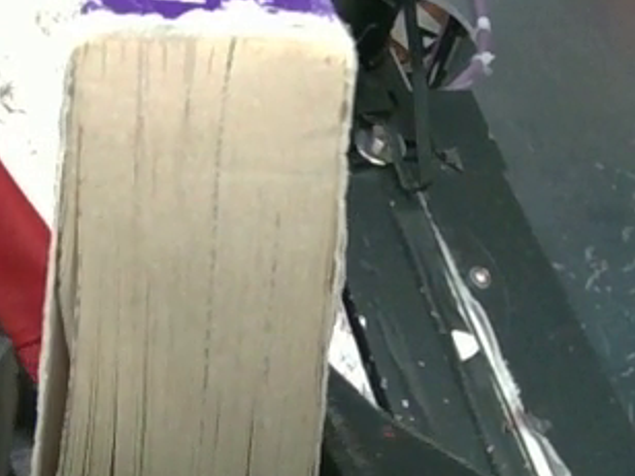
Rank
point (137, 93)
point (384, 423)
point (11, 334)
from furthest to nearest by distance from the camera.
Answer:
point (11, 334), point (384, 423), point (137, 93)

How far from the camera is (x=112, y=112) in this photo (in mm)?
68

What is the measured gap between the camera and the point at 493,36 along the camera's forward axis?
63.3 centimetres

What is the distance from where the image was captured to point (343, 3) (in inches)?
20.86

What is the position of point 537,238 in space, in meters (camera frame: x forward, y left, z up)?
(0.538, -0.124, 0.000)

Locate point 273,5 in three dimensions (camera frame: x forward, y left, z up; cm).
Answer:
(7.1, 0.4, 1.8)

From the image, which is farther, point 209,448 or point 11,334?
point 11,334

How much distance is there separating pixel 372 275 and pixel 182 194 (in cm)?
42.3

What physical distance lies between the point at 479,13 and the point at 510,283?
0.726 ft

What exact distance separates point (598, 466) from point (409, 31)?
272 mm

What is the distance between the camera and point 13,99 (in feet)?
1.634

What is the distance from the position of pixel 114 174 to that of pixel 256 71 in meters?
0.014

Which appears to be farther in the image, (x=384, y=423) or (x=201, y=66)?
(x=384, y=423)

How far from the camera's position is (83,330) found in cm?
7.7

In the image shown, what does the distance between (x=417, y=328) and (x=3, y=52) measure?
0.290 m

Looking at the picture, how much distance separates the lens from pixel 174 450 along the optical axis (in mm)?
85

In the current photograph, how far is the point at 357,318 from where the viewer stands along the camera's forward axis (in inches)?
18.70

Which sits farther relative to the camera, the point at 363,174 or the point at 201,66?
the point at 363,174

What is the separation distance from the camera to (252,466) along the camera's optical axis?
3.43 inches

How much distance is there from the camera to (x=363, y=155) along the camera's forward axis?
0.536 metres

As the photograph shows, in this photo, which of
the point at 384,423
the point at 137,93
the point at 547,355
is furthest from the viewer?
the point at 547,355

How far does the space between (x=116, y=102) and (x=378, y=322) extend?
16.35 inches

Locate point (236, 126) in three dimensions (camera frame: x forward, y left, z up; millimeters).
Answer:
(70, 7, 9)
